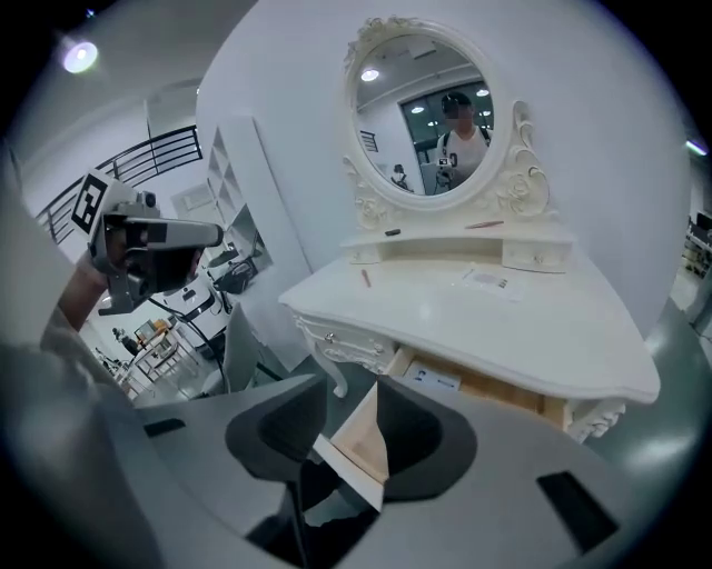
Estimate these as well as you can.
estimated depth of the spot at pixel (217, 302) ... 168.6 cm
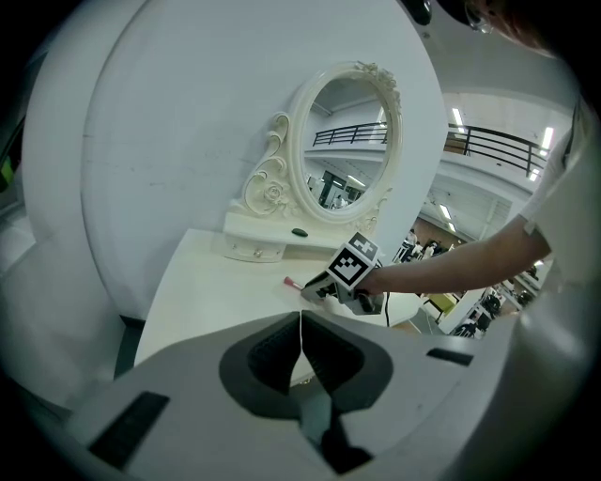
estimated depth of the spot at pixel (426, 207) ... 372.8 cm
